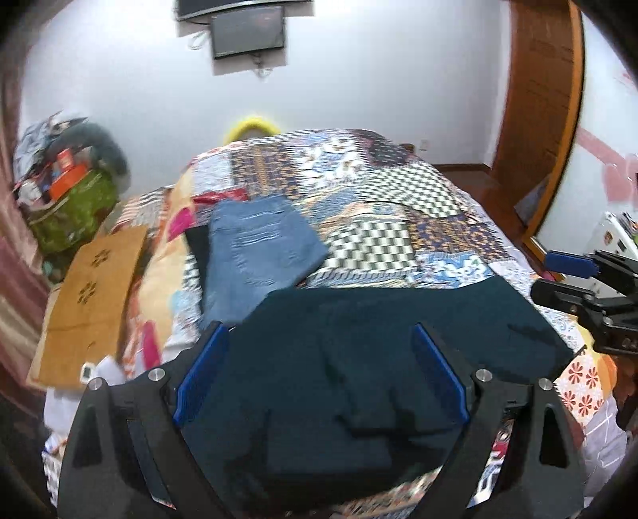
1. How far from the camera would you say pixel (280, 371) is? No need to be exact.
22 centimetres
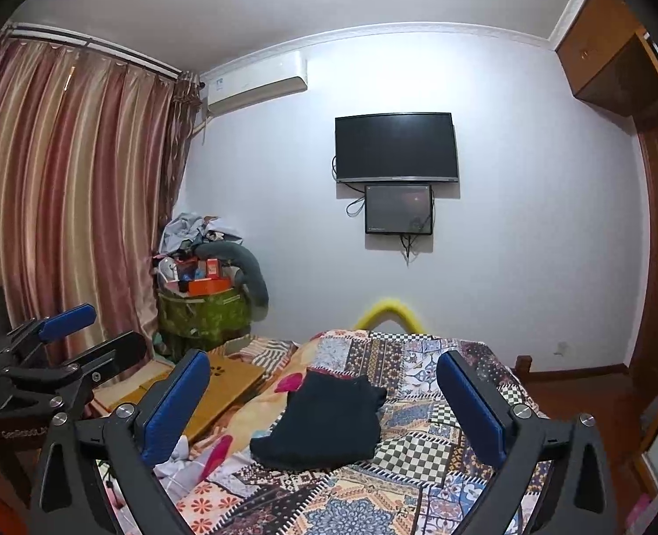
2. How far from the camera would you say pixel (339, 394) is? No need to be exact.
61 centimetres
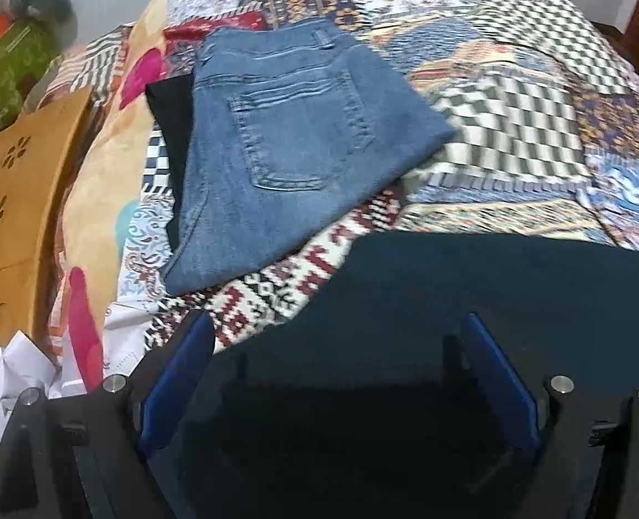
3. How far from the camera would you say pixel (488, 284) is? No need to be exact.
15 centimetres
